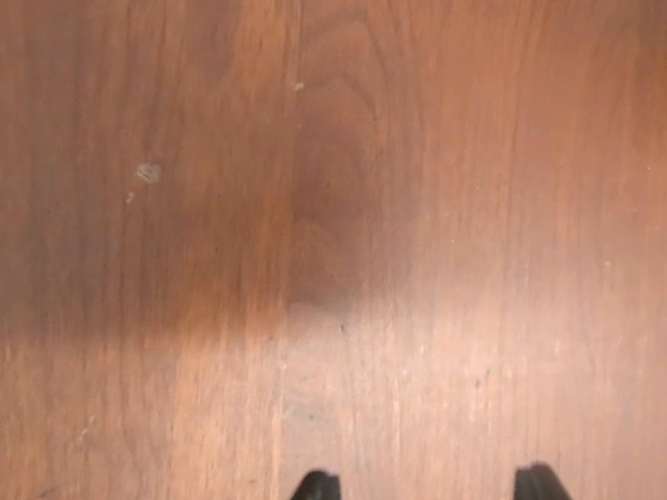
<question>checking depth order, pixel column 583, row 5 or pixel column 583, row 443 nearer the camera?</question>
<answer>pixel column 583, row 5</answer>
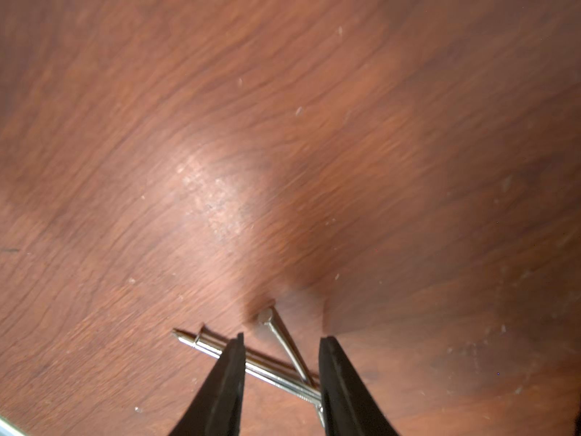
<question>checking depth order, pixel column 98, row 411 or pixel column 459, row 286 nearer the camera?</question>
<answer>pixel column 459, row 286</answer>
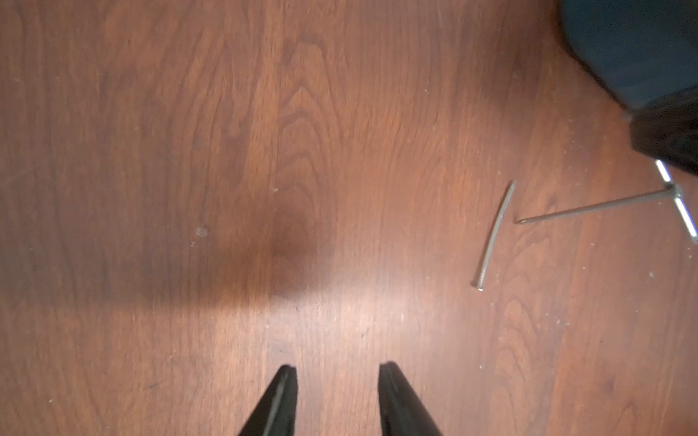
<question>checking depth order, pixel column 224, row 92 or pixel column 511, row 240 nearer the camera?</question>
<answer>pixel column 224, row 92</answer>
